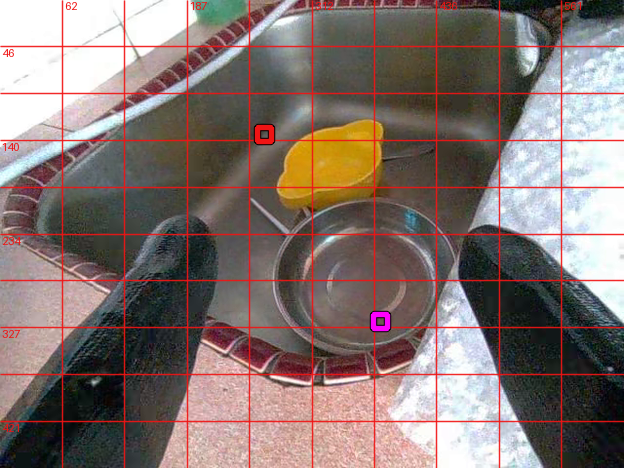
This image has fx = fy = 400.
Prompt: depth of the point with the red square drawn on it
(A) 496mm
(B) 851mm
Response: A

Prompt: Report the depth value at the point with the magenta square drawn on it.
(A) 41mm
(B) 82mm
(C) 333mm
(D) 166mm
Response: C

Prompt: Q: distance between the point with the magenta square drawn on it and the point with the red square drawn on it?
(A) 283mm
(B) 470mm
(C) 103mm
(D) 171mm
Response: A

